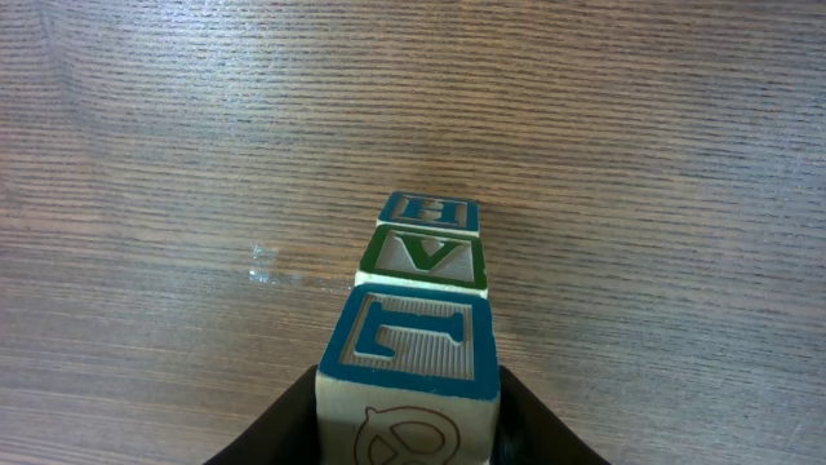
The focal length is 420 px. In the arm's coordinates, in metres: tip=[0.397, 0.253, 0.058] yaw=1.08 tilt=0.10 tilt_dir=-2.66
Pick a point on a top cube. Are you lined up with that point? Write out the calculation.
Top cube: pixel (443, 213)
Going straight down, the gripper lands at: (425, 260)
Offset right in the image ≈ 0.006 m
Offset up in the image ≈ 0.026 m
Image right, in the arm's axes = (cos(yaw), sin(yaw)) = (cos(1.08), sin(1.08)) = (0.471, 0.882)
Image up, in the arm's axes = (-sin(yaw), cos(yaw)) = (-0.882, 0.471)
Move = offset right × image right + offset up × image up = 0.006 × (0.471, 0.882) + 0.026 × (-0.882, 0.471) = (-0.020, 0.018) m
New position = tip + move = (0.397, 0.253) + (-0.020, 0.018) = (0.377, 0.271) m
Distance to move = √((-0.020)² + 0.018²) = 0.027 m
Lined up (within 0.02 m)? 0.027 ≥ 0.02, so no
